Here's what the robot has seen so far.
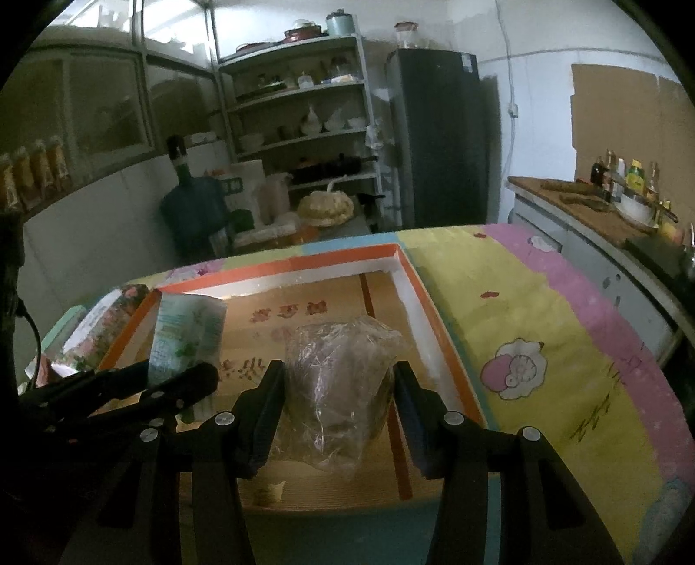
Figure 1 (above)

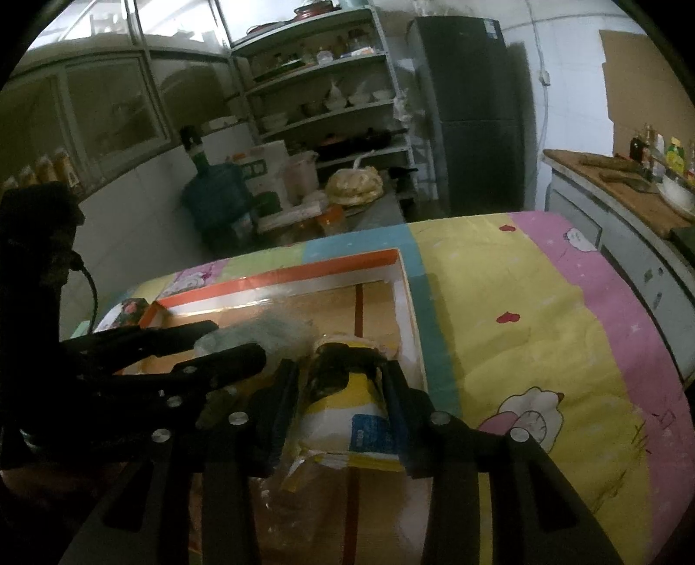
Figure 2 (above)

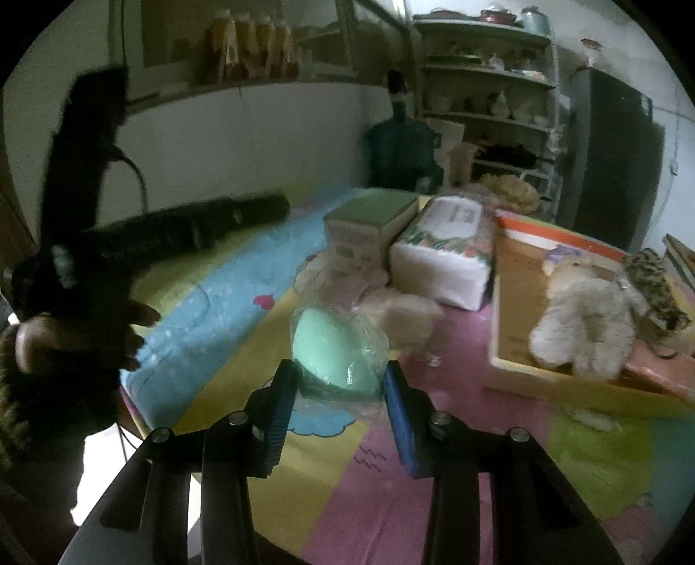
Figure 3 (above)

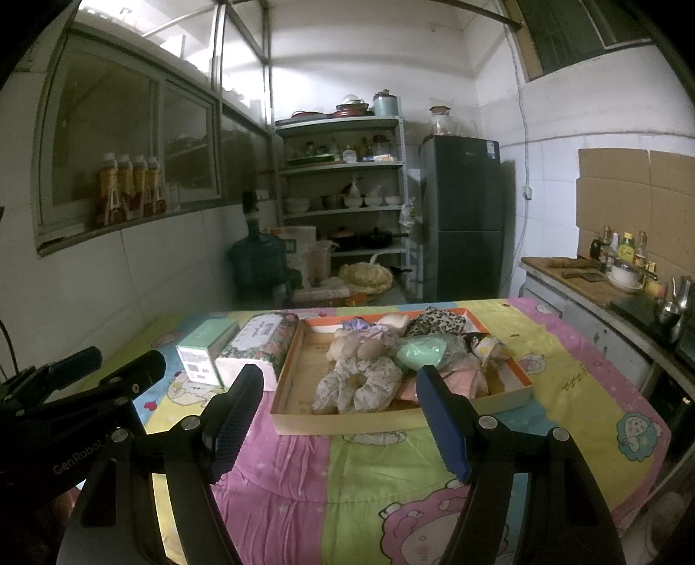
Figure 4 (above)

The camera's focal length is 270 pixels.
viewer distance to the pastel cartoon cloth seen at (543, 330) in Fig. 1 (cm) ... 17
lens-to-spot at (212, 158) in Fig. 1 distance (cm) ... 133
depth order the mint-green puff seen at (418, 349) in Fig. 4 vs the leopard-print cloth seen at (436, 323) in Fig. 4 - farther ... leopard-print cloth
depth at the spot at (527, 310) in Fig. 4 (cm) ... 47
